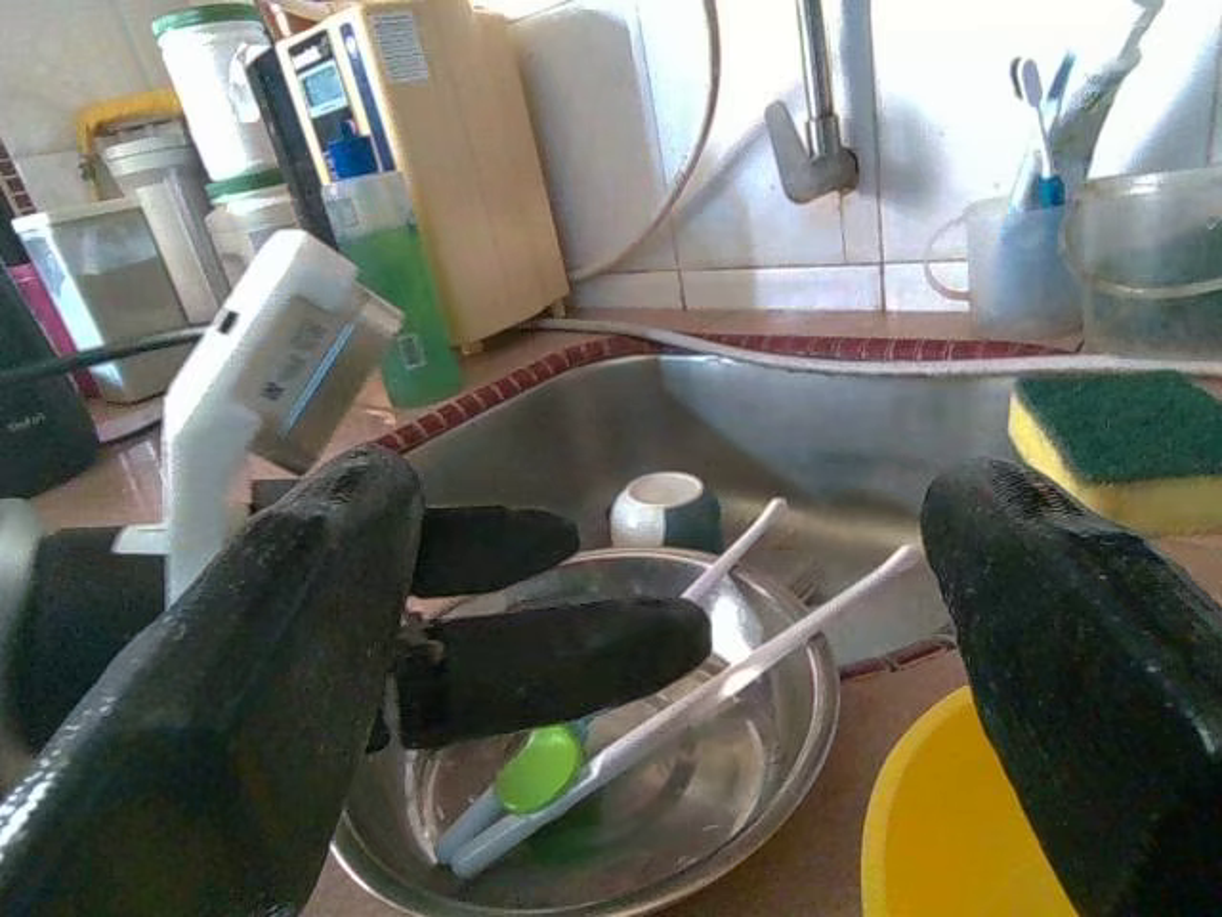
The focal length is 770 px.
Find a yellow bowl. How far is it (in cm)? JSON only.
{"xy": [927, 812], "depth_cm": 12.3}
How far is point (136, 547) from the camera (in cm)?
15.0
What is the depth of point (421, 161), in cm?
60.8
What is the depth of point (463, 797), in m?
0.223
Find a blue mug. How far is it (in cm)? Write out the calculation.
Position in the image: (669, 507)
Endpoints: (614, 506), (719, 514)
Span in the image = sqrt((719 - 614)^2 + (514 - 506)^2) = 105 px
Actual span ≈ 7.1 cm
Depth = focal length * actual span / span in the image = 770 * 7.1 / 105 = 52.1 cm
